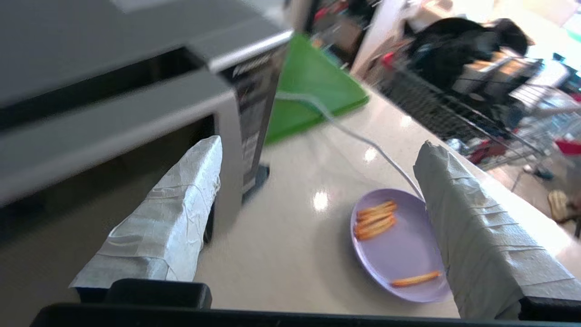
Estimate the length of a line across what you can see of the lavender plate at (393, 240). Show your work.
True span ≈ 18.8 cm
Edges: (378, 189), (412, 301)
Span in pixels = √((412 − 378)² + (301 − 189)²) = 117 px
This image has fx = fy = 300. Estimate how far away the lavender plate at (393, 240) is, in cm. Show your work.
Depth = focal length × true span / span in pixels = 300 × 18.8 / 117 = 48.2 cm
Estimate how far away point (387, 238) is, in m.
0.509
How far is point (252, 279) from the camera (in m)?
0.404
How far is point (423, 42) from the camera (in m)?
1.092
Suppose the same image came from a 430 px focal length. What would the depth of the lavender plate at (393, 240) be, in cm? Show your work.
Depth = focal length × true span / span in pixels = 430 × 18.8 / 117 = 69.1 cm
